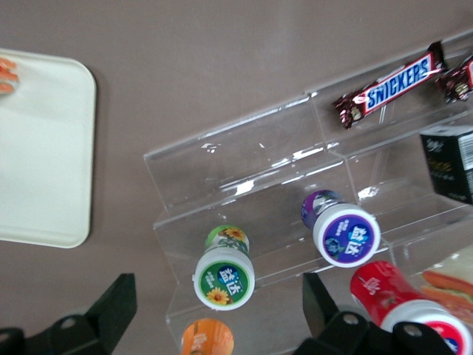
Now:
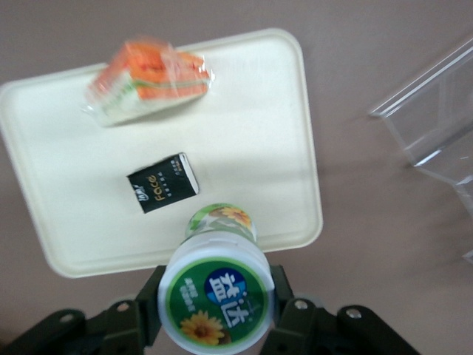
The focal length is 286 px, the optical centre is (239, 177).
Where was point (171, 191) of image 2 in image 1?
out of view
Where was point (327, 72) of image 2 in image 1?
[117, 108]
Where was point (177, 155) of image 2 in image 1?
out of view
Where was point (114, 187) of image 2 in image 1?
out of view
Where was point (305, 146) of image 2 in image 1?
[88, 162]
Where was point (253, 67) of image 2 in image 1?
[57, 84]
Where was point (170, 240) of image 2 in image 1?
out of view
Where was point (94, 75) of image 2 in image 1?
out of view
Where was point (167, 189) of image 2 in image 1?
out of view
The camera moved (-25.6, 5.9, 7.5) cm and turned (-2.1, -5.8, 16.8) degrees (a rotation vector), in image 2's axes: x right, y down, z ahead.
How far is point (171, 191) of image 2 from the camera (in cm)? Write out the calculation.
In image 1: out of view, so can't triangulate
Depth ≈ 34.2 cm
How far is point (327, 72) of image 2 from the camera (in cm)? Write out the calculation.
In image 1: (117, 108)
Lens distortion: small
Corrected for the turn = (117, 108) rotated by (2.1, 5.8, -16.8) degrees = (133, 133)
Disparity in x = 133 - 327 = -194 px
Pixels from centre = 133 - 239 = -106 px
Depth = (focal length * move right - pixels from centre * move ahead) / disparity = (286 * (-25.6) - (-106) * 7.5) / (-194) = (-7321.6 - (-795)) / (-194) = -6526.6 / (-194) = 33.6 cm
